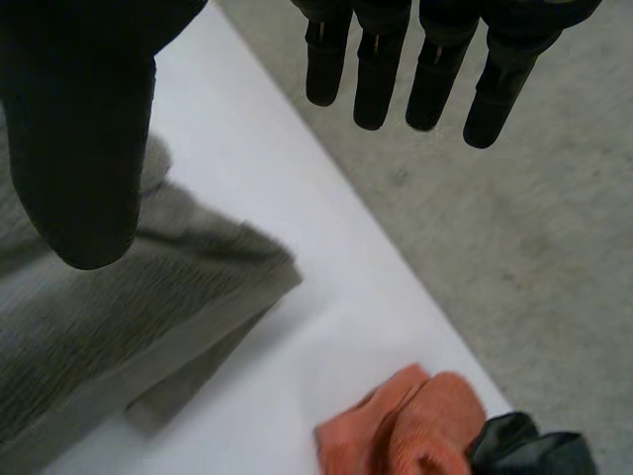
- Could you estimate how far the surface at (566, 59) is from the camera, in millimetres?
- 461mm.
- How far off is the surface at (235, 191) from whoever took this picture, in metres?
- 0.382m.
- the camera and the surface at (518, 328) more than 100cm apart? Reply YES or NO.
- NO.
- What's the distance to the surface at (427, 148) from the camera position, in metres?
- 0.553m.
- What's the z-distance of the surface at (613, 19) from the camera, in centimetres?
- 43.4cm.
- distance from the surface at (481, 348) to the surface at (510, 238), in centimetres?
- 16.7cm.
